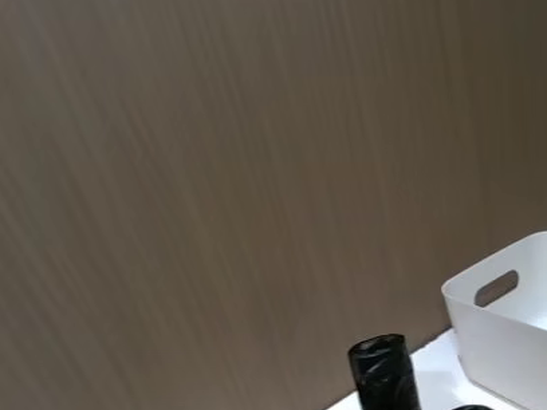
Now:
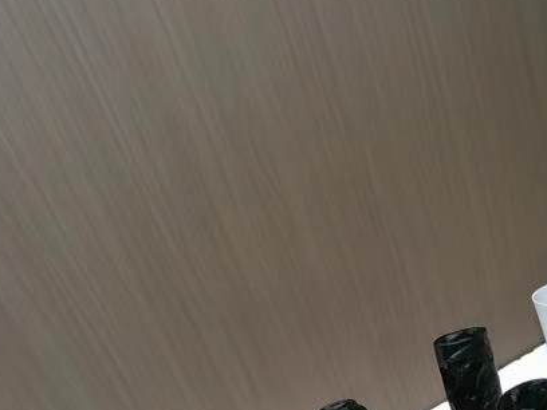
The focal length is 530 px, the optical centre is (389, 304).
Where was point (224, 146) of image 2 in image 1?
[88, 110]
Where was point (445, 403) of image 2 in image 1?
[352, 401]
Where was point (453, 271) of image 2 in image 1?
[360, 258]
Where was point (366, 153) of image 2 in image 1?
[266, 126]
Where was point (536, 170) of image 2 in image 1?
[447, 152]
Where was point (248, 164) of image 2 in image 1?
[120, 133]
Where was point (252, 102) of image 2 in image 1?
[124, 56]
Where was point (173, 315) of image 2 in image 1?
[26, 318]
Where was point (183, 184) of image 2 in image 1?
[32, 155]
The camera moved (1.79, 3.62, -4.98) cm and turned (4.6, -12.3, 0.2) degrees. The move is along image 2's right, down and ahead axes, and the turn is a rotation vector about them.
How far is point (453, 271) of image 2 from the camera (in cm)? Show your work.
In image 1: (360, 258)
Lens distortion: small
Corrected for the turn = (360, 258) rotated by (-4.6, 12.3, -0.2) degrees = (474, 300)
Disparity in y = 300 - 271 = 29 px
Pixels from centre = 300 - 304 = -4 px
Depth = (focal length * move down - pixels from centre * move ahead) / disparity = (530 * 3.62 - (-4) * (-4.98)) / 29 = (1918.6 - 19.92) / 29 = 1898.68 / 29 = 65.5 cm
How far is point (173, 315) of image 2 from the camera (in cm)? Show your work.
In image 1: (26, 318)
Lens distortion: small
Corrected for the turn = (26, 318) rotated by (-4.6, 12.3, -0.2) degrees = (173, 358)
Disparity in y = 358 - 315 = 43 px
Pixels from centre = 358 - 304 = 54 px
Depth = (focal length * move down - pixels from centre * move ahead) / disparity = (530 * 3.62 - 54 * (-4.98)) / 43 = (1918.6 - (-268.92)) / 43 = 2187.52 / 43 = 50.9 cm
